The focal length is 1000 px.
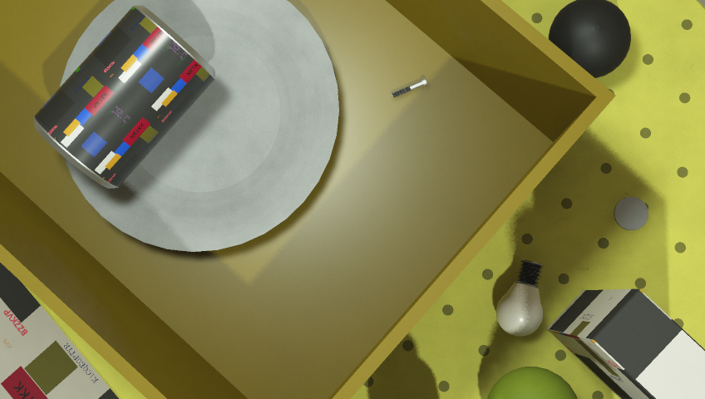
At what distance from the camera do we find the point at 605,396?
0.71 m

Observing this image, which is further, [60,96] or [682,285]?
[682,285]

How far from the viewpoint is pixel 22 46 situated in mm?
756

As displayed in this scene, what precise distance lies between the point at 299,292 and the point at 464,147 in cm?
15.9

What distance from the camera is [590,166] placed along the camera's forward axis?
72.8cm

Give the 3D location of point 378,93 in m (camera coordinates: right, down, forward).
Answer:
(0.019, -0.078, 0.738)

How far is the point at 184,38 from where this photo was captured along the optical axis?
746 millimetres

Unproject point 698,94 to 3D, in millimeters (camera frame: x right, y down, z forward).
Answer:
(251, -76, 729)

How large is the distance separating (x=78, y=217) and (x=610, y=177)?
390mm

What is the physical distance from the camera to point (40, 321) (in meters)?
1.44

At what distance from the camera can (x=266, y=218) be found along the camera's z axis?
0.72 meters

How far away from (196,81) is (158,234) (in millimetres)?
118

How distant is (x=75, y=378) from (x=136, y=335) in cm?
85.2

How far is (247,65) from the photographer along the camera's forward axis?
741mm

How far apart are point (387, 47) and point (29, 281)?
31.4 centimetres

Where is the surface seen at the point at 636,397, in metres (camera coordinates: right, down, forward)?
(0.173, 0.121, 0.612)

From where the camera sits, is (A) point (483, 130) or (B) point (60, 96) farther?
(A) point (483, 130)

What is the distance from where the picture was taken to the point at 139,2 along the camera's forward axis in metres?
0.74

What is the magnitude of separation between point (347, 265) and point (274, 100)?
132 millimetres

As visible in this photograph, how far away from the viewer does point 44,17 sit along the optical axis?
757 millimetres
